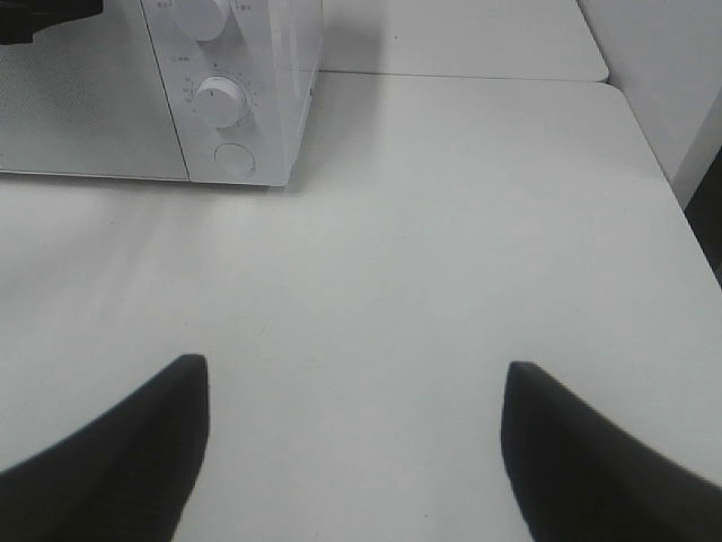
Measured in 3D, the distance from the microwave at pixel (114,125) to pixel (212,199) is 0.10 m.
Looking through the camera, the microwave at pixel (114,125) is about 0.49 m away.
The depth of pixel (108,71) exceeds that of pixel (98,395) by 0.06 m.
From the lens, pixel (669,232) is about 0.50 m away.
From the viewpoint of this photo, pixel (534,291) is 0.46 m away.
